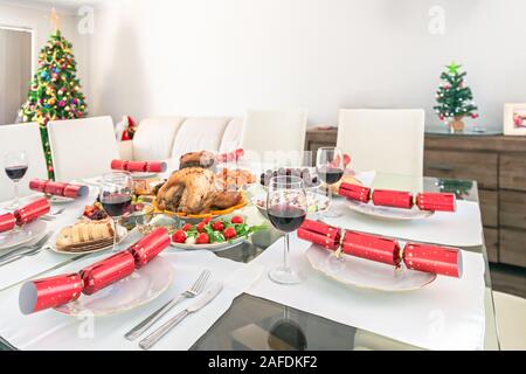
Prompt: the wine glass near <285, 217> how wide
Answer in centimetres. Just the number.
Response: 6.4

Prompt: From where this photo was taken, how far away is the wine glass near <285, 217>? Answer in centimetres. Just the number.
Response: 94.3

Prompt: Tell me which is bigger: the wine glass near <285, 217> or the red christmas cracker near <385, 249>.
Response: red christmas cracker

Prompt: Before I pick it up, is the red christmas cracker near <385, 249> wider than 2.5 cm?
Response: yes

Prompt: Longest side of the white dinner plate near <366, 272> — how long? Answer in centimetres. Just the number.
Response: 21.7

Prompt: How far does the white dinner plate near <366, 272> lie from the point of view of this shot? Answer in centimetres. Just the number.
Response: 93.0

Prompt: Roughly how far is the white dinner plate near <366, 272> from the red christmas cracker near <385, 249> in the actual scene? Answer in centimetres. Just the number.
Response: 5.4

